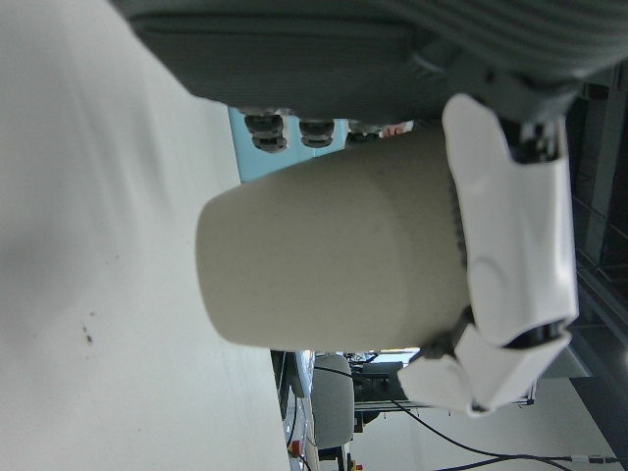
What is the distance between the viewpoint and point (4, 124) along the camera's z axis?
0.573 feet

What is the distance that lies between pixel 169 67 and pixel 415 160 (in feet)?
0.19

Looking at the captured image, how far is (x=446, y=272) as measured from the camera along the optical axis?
9.9 cm

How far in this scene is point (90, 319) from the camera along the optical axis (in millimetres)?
220

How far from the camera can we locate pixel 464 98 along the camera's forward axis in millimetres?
74

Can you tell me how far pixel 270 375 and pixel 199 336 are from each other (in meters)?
0.25

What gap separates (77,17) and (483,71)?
229 millimetres

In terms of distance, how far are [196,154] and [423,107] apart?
0.32 metres

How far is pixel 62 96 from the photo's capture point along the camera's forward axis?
21.1 centimetres

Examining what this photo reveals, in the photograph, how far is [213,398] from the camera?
379 mm

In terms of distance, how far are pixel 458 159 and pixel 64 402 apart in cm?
19.9

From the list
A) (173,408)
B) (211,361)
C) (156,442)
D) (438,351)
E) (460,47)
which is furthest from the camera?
(211,361)

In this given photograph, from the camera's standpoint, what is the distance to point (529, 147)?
7.2 cm

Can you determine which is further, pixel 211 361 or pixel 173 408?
pixel 211 361

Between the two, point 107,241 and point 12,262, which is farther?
point 107,241

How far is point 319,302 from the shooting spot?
11.3 centimetres

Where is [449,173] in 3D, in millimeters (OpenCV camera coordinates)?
(27, -12, 92)

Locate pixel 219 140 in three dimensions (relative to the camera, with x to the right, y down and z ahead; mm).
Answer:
(-94, -90, 442)

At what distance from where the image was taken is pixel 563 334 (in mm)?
84

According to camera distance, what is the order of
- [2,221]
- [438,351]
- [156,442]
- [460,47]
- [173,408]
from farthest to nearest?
[173,408], [156,442], [2,221], [438,351], [460,47]

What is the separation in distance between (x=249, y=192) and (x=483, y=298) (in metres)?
0.07

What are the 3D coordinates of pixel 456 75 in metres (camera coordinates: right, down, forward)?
(0.023, -0.025, 0.073)

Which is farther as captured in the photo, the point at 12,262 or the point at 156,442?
the point at 156,442
